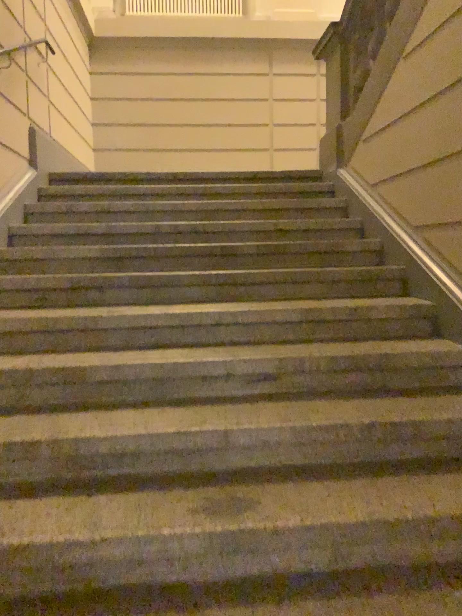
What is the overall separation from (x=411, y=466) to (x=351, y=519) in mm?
427

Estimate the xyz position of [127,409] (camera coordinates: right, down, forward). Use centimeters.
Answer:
(-37, 39, 185)

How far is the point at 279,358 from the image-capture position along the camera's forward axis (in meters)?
2.06

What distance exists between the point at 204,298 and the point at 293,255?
76 cm

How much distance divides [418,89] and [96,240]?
194 centimetres

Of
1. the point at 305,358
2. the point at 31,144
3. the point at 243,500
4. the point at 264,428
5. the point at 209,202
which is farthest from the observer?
the point at 209,202

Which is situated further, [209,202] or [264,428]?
[209,202]

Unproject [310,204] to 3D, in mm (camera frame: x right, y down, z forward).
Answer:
(592, -711, 3785)

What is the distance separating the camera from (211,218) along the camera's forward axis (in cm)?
351

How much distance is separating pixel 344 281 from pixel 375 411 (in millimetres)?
1073

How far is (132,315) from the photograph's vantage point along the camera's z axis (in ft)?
7.71

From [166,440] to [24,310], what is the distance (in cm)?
110

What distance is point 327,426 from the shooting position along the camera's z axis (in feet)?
5.50

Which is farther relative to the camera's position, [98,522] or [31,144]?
[31,144]

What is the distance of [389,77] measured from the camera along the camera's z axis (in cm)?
289

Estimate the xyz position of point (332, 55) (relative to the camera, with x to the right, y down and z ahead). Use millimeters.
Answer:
(787, -1897, 3969)

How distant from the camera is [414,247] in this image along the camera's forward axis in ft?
8.40

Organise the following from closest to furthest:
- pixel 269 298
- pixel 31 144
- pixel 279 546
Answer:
pixel 279 546, pixel 269 298, pixel 31 144

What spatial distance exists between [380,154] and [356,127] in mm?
547

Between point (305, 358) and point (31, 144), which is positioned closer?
point (305, 358)

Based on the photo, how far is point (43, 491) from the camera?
1609mm

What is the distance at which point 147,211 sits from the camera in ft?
11.7

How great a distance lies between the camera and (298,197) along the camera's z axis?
391 centimetres
